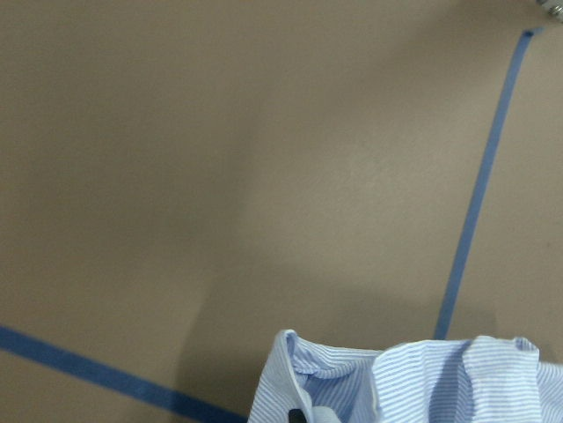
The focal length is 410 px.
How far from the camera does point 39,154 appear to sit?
0.214 m

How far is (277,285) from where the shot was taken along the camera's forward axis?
24.4 cm

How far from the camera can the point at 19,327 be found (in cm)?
19.7

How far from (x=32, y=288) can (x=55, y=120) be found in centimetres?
8.9

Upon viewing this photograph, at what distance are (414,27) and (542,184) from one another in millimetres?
166

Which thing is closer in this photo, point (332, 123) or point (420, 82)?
point (332, 123)

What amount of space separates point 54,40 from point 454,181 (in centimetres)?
27.7

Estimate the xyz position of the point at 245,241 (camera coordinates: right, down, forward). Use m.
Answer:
(-0.021, 0.017, 0.243)

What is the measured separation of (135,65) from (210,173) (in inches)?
3.01

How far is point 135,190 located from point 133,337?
78mm

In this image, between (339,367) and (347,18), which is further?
(347,18)

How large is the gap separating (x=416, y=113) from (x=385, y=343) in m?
0.168

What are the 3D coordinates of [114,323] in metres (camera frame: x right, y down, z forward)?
(-0.086, 0.057, 0.211)

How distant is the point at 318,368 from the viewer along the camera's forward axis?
0.216 meters

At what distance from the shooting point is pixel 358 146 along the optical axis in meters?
0.283

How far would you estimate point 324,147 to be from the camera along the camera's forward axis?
0.274 meters

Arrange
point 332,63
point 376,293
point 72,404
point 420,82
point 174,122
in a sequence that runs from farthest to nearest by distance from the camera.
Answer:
point 420,82, point 332,63, point 376,293, point 174,122, point 72,404

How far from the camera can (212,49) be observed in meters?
0.259

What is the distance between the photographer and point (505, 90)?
344mm

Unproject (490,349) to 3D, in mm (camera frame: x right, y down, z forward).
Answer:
(123, 80, 241)

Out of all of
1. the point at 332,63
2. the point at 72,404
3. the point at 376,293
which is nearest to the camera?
the point at 72,404

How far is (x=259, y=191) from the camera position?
0.252 m

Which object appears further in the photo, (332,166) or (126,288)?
(332,166)
